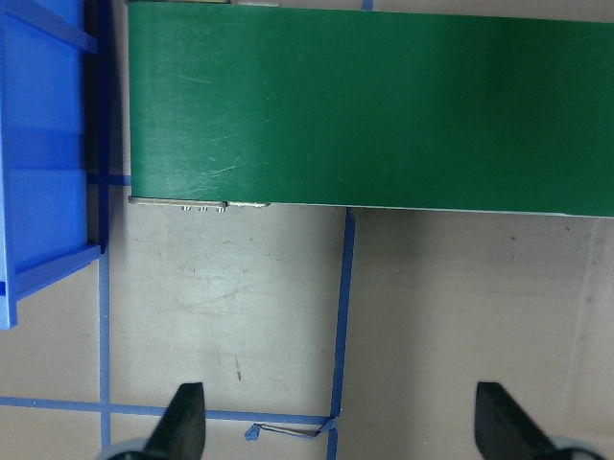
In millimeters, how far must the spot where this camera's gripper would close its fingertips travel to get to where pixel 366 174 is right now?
223

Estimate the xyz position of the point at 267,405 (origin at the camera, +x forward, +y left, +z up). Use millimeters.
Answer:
(462, 44, -181)

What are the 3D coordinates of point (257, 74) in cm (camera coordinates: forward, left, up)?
(34.5, 4.0, 12.2)

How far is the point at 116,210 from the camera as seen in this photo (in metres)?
0.430

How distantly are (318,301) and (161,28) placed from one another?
27.7 cm

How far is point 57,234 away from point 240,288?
0.552 ft

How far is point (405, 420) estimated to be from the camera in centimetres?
46.4

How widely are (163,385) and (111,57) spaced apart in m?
0.324

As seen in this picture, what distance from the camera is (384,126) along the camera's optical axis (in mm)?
351

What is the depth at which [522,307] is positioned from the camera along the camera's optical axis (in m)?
0.446

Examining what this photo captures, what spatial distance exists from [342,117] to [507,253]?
220 millimetres

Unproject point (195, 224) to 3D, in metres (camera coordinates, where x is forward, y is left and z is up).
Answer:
(0.433, 0.111, 0.007)

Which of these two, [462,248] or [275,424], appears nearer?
[462,248]

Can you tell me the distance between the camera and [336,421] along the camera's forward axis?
0.465 m

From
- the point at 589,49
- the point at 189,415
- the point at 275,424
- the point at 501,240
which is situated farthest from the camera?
the point at 275,424

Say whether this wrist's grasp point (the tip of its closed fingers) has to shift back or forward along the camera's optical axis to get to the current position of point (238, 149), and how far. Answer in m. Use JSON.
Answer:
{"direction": "forward", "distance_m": 0.193}

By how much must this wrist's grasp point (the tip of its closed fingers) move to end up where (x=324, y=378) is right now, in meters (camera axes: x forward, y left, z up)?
(0.297, -0.003, -0.093)

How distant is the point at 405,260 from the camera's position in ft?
1.437

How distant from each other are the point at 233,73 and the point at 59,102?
0.150 metres

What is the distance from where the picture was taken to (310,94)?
348 mm

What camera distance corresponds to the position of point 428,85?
34.7cm

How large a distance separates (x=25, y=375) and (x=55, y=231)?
189 millimetres

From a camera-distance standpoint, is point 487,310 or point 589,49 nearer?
point 589,49

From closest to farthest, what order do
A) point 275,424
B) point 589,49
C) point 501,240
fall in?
1. point 589,49
2. point 501,240
3. point 275,424

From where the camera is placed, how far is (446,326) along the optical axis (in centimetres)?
44.9

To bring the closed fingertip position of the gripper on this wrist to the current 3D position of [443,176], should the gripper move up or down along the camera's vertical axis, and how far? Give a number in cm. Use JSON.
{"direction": "up", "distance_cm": 10.2}

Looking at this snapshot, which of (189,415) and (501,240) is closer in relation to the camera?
(189,415)
